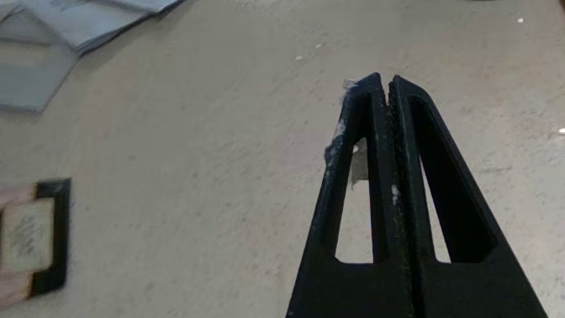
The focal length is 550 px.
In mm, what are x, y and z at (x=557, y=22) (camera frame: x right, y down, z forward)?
(259, -129, 483)

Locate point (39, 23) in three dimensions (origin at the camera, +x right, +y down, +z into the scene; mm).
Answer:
(-224, -127, 523)

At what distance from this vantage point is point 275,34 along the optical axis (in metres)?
0.50

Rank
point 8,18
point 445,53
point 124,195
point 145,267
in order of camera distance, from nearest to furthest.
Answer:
point 145,267 < point 124,195 < point 445,53 < point 8,18

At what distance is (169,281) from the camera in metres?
0.37

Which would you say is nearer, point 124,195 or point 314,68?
point 124,195

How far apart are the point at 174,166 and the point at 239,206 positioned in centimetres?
6.3

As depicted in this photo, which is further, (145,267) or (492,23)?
(492,23)

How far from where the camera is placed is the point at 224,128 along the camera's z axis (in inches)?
17.37

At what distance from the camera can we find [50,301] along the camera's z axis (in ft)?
1.22

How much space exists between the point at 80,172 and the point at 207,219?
109mm

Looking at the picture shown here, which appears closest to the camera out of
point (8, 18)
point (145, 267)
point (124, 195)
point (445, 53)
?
point (145, 267)

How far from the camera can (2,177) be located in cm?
43.2

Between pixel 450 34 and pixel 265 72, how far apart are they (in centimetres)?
17.4

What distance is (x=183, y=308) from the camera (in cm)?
35.9

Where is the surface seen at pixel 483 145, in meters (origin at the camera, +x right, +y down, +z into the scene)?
(0.156, -0.011, 0.410)

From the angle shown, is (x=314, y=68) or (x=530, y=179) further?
(x=314, y=68)

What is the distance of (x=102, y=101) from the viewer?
468mm

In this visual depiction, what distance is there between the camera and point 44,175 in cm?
42.9

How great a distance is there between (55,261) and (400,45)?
32.2cm

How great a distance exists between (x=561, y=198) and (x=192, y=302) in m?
0.26

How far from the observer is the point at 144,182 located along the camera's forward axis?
418 millimetres

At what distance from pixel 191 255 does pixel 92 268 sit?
6.5 centimetres
